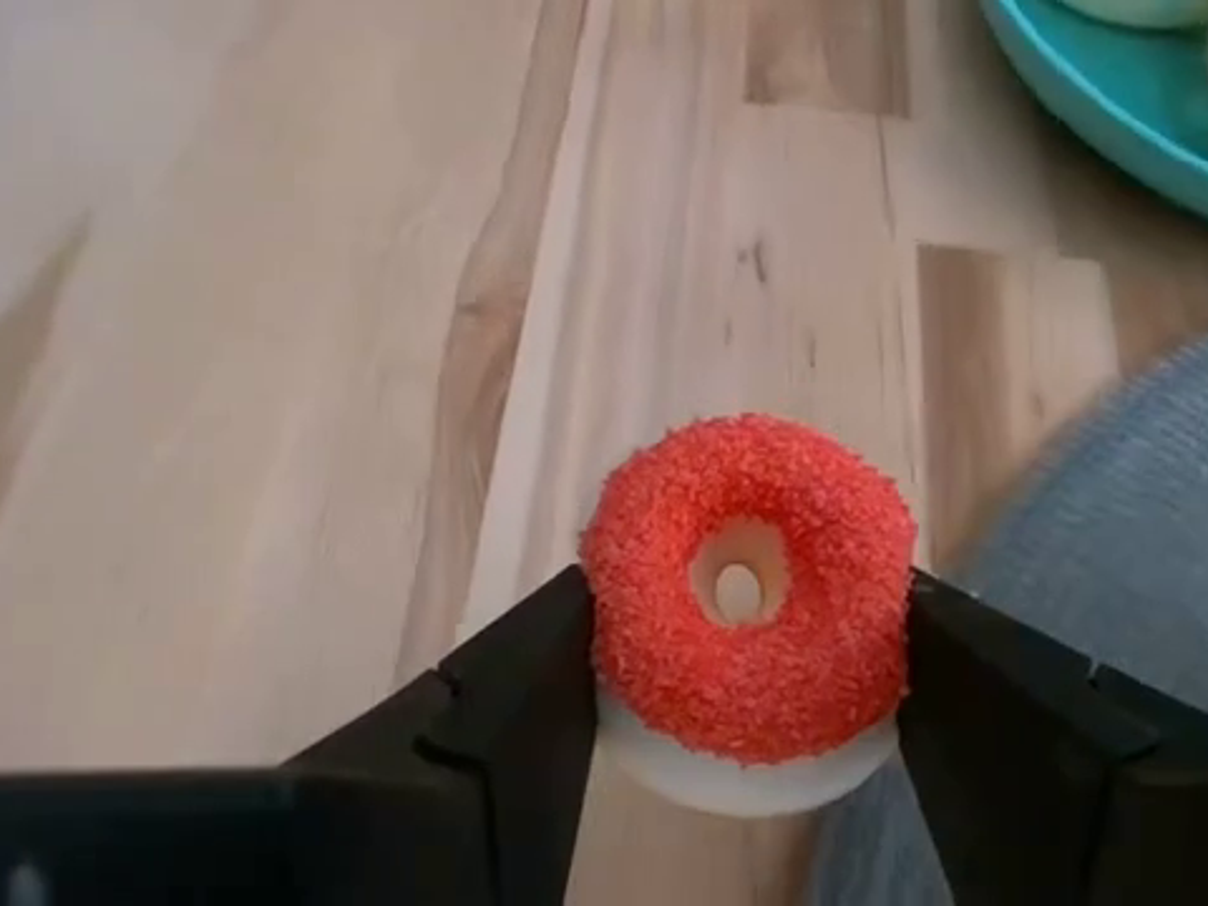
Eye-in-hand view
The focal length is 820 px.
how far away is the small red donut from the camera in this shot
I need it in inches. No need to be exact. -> The small red donut lies at roughly 4 in from the camera.
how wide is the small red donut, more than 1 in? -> Yes.
